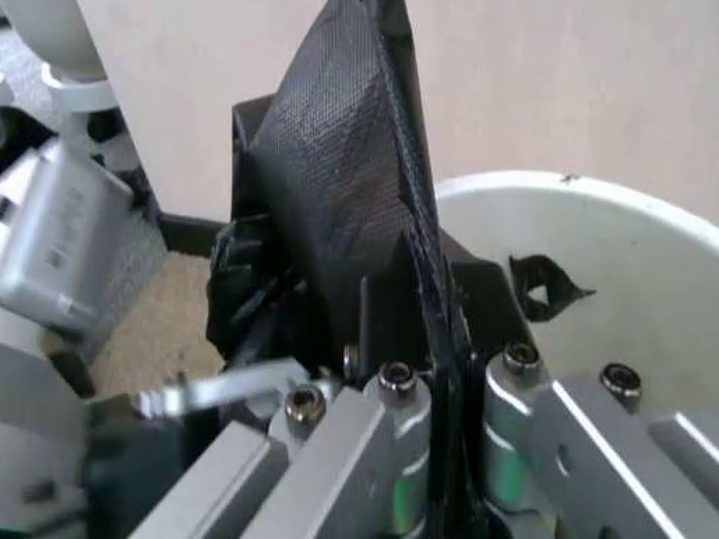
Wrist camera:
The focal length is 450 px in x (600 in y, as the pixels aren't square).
the bin at (x=709, y=291) z distance from camera: 21 cm.
the spot at pixel (x=221, y=78) z distance from camera: 52 cm.
the spot at pixel (x=267, y=25) z distance from camera: 46 cm.
the spot at pixel (x=644, y=330) z distance from camera: 25 cm.
the spot at pixel (x=450, y=52) z distance from camera: 41 cm.
